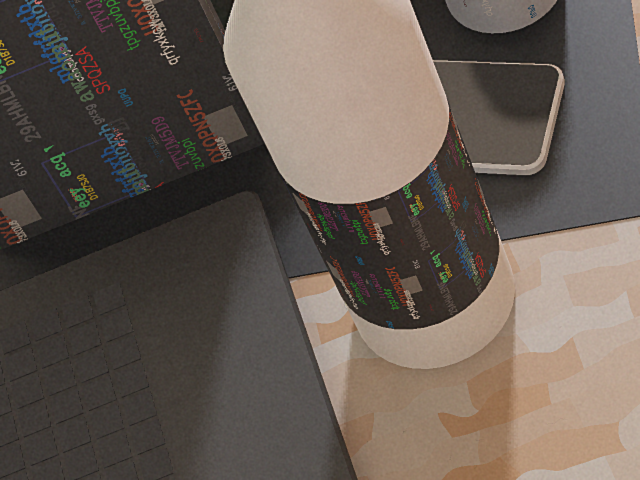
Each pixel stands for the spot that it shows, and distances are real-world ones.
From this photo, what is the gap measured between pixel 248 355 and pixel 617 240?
205 millimetres

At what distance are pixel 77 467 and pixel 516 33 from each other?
0.35 meters

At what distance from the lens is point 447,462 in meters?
1.18

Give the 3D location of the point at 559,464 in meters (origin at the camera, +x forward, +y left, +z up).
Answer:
(1.158, -0.120, -0.112)

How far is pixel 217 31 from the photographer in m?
1.26

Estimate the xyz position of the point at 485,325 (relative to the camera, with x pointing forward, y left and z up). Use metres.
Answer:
(1.196, -0.086, -0.044)

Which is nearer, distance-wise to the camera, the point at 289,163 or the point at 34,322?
the point at 289,163

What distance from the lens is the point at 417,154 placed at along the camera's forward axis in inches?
42.30

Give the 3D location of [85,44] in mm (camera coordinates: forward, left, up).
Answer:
(1221, 124, 103)

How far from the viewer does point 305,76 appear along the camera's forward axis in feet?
3.34

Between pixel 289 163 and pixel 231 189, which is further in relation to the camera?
pixel 231 189

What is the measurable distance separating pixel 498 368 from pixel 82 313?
0.24 m

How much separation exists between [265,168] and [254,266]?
2.96 inches

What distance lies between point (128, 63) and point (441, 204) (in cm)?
22.2

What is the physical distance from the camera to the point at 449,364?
1.21 meters

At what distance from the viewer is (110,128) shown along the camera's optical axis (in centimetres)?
127.7

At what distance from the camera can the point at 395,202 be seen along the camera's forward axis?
3.573 feet

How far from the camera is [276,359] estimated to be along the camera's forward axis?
1.22 metres

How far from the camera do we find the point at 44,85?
123.7cm

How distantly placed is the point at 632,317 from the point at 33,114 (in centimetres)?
33.9

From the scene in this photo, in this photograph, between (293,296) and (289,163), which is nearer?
(289,163)
